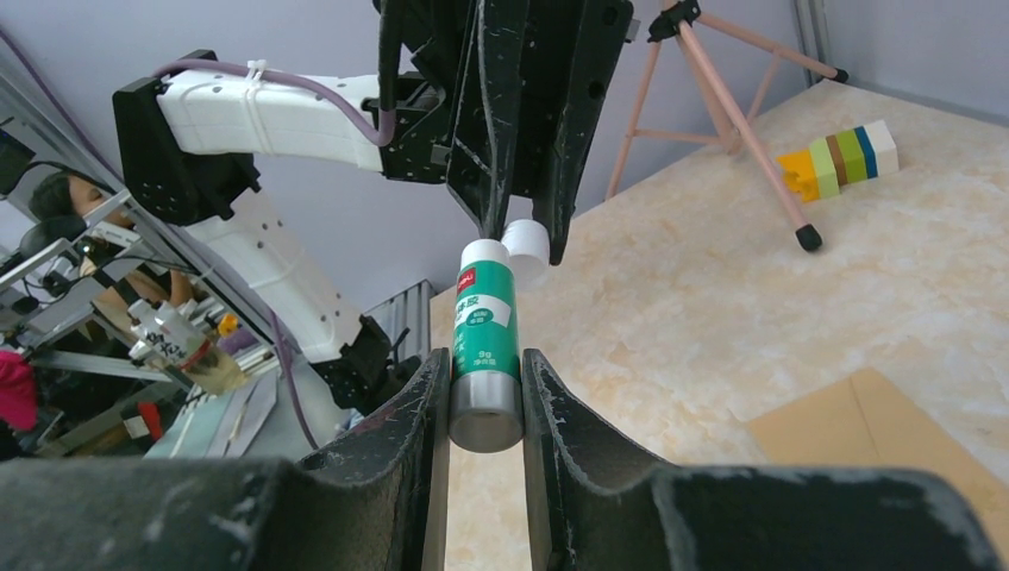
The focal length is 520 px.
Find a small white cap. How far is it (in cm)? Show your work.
Position in the image: (527, 240)
Edges: (519, 220), (539, 284)
Size in pixels = √((539 − 519)² + (284 − 220)²) = 67 px
Actual size ≈ 2.6 cm
Depth = focal length × actual size / size in pixels = 520 × 2.6 / 67 = 20.2 cm
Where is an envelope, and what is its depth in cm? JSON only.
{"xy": [852, 425], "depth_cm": 39.0}
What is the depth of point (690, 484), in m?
0.033
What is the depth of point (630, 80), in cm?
77.6
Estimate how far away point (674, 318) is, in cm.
56.6
